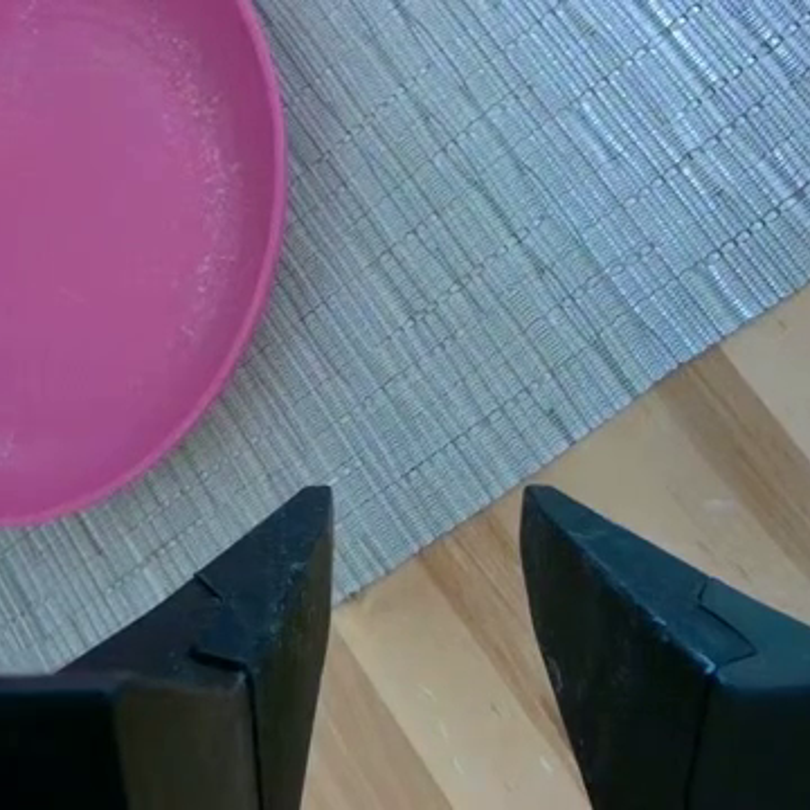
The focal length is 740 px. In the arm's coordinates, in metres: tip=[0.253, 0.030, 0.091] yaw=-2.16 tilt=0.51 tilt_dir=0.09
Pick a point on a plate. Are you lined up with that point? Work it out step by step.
Plate: pixel (14, 176)
Spot straight below the gripper: (528, 480)
Offset right in the image ≈ -0.162 m
Offset up in the image ≈ 0.094 m
Image right, in the arm's axes = (cos(yaw), sin(yaw)) = (cos(-2.16), sin(-2.16)) = (-0.556, -0.831)
Image up, in the arm's axes = (-sin(yaw), cos(yaw)) = (0.831, -0.556)
Move = offset right · image right + offset up · image up = -0.162 · (-0.556, -0.831) + 0.094 · (0.831, -0.556) = (0.168, 0.082) m
New position = tip + move = (0.253, 0.030) + (0.168, 0.082) = (0.421, 0.112) m
Distance to move = √(0.168² + 0.082²) = 0.187 m
Lined up (within 0.02 m)? 0.187 ≥ 0.02, so no
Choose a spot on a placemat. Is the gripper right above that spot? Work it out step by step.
Placemat: pixel (595, 167)
Spot straight below the gripper: (528, 480)
Offset right in the image ≈ 0.018 m
Offset up in the image ≈ 0.083 m
Image right, in the arm's axes = (cos(yaw), sin(yaw)) = (cos(-2.16), sin(-2.16)) = (-0.556, -0.831)
Image up, in the arm's axes = (-sin(yaw), cos(yaw)) = (0.831, -0.556)
Move = offset right · image right + offset up · image up = 0.018 · (-0.556, -0.831) + 0.083 · (0.831, -0.556) = (0.059, -0.061) m
New position = tip + move = (0.253, 0.030) + (0.059, -0.061) = (0.312, -0.031) m
Distance to move = √(0.059² + (-0.061)²) = 0.085 m
Lined up (within 0.02 m)? 0.085 ≥ 0.02, so no
